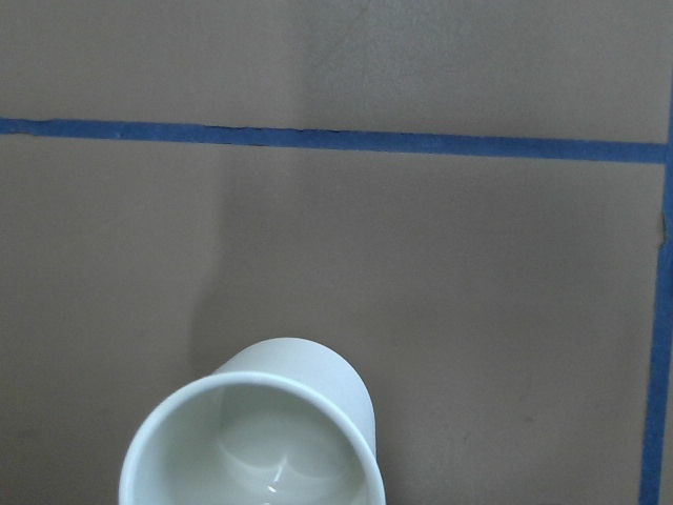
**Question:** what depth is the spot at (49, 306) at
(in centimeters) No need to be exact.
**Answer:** 27

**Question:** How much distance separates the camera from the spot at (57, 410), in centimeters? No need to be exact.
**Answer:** 27

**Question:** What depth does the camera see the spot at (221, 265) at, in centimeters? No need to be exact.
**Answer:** 26

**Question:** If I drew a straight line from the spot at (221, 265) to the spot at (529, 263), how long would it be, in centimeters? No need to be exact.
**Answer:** 16

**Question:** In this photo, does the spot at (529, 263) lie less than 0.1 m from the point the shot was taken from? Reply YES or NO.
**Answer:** NO

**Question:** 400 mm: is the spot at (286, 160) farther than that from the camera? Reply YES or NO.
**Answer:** NO

